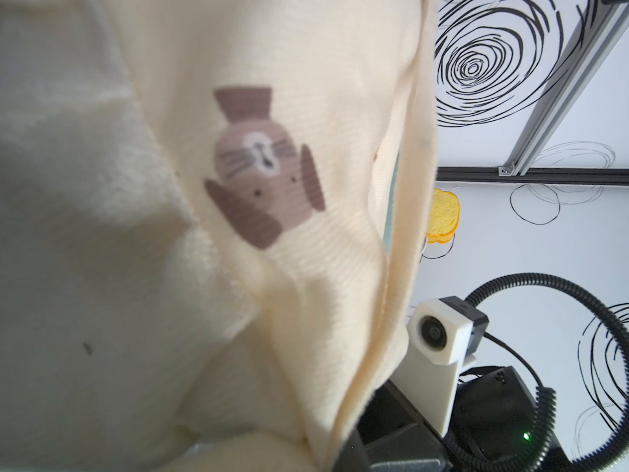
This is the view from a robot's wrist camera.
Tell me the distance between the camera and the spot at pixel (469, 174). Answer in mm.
Roughly 757 mm
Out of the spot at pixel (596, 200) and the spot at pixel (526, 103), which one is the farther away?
The spot at pixel (596, 200)
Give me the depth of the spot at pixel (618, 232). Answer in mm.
Roughly 633 mm
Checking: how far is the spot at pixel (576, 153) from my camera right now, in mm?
Roughly 646 mm
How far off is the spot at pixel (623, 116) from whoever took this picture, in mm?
Roughly 532 mm
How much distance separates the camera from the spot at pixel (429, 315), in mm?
Roughly 173 mm
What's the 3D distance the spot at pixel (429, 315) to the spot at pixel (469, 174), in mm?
Roughly 727 mm
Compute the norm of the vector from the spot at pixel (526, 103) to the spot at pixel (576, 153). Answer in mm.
Roughly 230 mm
